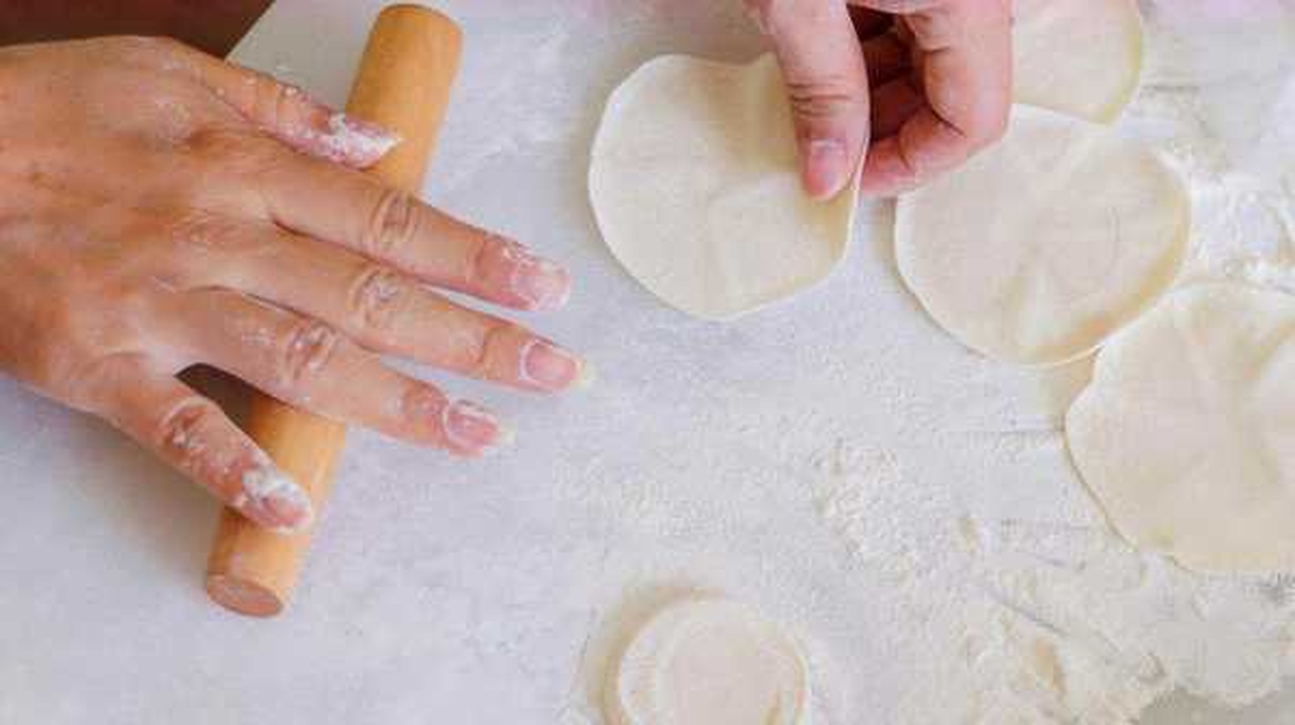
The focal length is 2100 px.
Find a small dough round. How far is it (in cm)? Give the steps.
Location: (1043, 240)
Edges: (905, 281), (1188, 197)
Apparent size = sqrt((1188 - 905)^2 + (281 - 197)^2) = 295 px
True size: about 7.5 cm
Depth = focal length * true size / apparent size = 2100 * 7.5 / 295 = 53.4 cm
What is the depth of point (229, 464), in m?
0.474
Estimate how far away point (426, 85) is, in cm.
53.4
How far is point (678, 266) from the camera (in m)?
0.534
